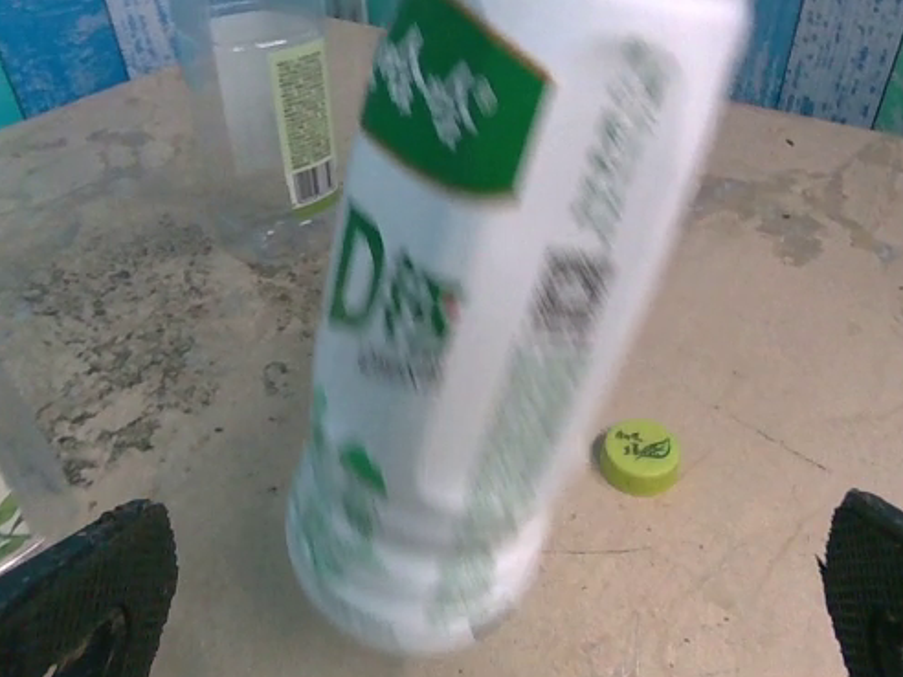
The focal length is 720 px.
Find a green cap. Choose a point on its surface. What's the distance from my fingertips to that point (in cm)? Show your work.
Where the fingertips would meet: at (498, 535), depth: about 9.5 cm
Green cap: at (639, 455), depth: about 27.3 cm
Ahead = object depth - fingertip depth = 27.3 - 9.5 = 17.8 cm
Right of the fingertips: about 5.5 cm
Down from the fingertips: about 3.1 cm
Straight-line distance = sqrt(ahead^2 + right^2 + down^2) = sqrt(17.8^2 + 5.5^2 + 3.1^2) = 18.9 cm
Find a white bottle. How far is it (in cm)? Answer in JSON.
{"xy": [557, 57], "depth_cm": 9.4}
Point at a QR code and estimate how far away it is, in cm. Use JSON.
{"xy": [577, 277], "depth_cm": 11.3}
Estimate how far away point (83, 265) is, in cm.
38.3
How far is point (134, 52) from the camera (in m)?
0.612
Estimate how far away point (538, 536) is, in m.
0.157
